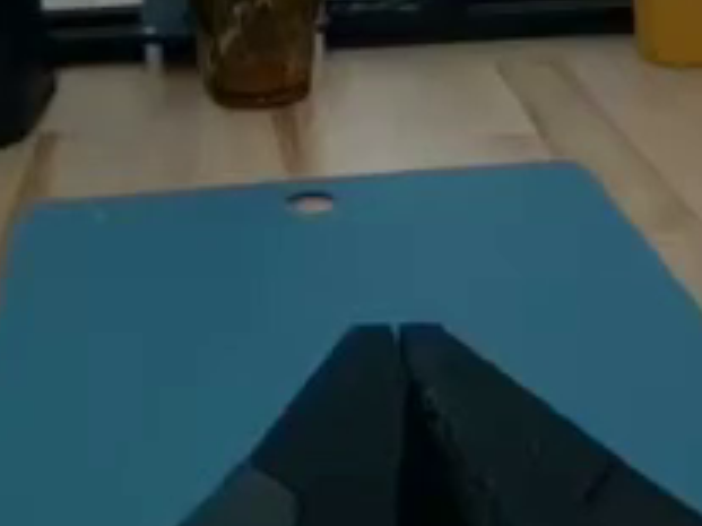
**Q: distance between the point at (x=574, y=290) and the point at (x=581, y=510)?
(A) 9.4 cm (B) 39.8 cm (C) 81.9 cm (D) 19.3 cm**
(B)

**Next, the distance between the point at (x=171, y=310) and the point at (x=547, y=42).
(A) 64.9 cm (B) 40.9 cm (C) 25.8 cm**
(B)

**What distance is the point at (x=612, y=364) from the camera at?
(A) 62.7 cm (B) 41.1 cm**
(B)

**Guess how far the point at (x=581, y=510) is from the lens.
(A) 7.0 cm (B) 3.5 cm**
(A)

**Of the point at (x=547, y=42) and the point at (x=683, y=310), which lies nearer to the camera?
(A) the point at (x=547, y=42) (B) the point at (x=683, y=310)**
(B)

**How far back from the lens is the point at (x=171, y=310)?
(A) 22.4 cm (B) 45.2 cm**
(B)

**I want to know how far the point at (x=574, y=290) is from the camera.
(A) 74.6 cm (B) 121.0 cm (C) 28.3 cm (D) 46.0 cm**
(D)

